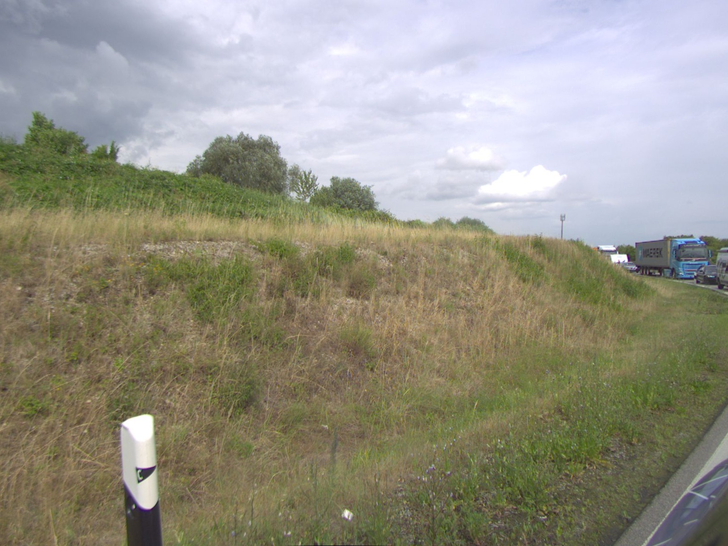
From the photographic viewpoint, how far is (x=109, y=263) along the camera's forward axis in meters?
6.14

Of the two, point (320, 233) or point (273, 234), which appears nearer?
point (273, 234)

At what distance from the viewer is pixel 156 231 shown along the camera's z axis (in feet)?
26.6

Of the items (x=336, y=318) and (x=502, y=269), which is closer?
(x=336, y=318)

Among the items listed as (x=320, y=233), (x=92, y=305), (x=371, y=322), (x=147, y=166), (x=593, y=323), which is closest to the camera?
(x=92, y=305)

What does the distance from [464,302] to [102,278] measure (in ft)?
23.6

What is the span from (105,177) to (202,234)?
14.1 meters

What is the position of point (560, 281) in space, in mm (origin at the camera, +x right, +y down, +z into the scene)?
(7250, 297, 17124)

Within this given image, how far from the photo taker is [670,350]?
811 centimetres

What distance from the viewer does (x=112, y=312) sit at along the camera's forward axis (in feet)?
17.7

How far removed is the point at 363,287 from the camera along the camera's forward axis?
8.33 meters

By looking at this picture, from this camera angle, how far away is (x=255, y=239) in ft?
26.9

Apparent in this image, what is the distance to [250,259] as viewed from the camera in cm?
747

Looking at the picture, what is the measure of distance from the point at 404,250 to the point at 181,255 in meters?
5.76

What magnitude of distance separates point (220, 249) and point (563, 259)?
16.7m

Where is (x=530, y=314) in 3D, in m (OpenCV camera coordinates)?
(4.09, 0.98, 11.38)

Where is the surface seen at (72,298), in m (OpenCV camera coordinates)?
(-3.54, 0.29, 5.31)

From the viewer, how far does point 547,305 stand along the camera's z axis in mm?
12151

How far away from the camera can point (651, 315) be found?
15168 millimetres

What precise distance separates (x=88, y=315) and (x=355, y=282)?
4.49m

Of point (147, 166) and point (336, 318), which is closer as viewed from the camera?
point (336, 318)

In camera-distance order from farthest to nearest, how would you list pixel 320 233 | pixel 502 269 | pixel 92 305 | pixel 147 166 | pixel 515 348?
pixel 147 166 → pixel 502 269 → pixel 320 233 → pixel 515 348 → pixel 92 305

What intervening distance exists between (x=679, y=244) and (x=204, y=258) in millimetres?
52022
